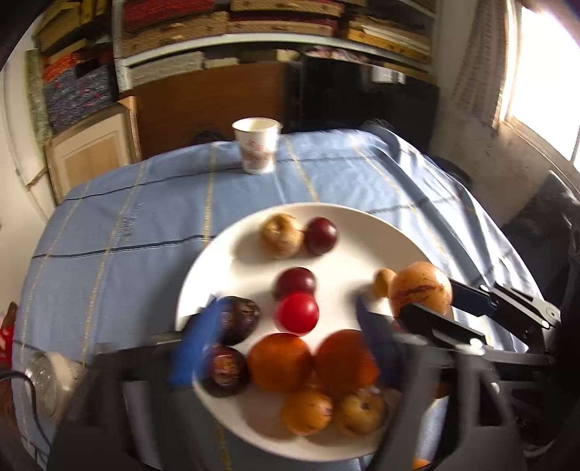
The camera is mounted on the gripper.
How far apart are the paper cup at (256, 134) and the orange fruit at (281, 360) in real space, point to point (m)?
0.301 m
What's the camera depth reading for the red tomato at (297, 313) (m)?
0.150 m
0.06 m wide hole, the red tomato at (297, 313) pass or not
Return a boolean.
True
